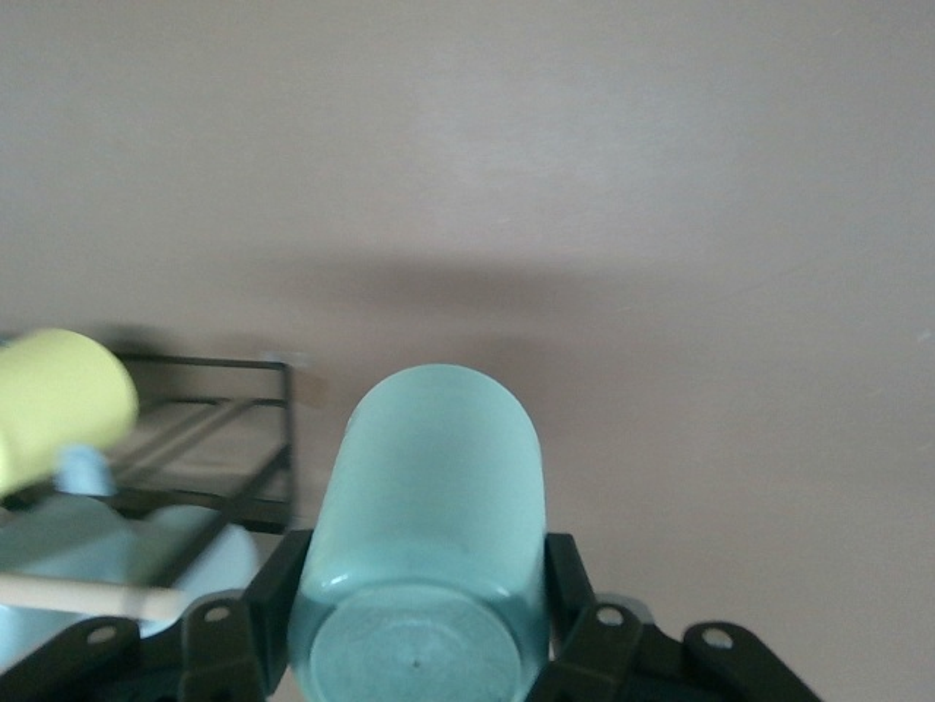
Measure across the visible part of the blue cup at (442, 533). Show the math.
Actual size: about 5.9 cm
Endpoints: (314, 533), (544, 533)
Size in the image = 544 - 314 = 230 px
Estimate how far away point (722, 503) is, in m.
0.409
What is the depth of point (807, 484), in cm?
40.1
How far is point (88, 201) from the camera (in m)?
0.381
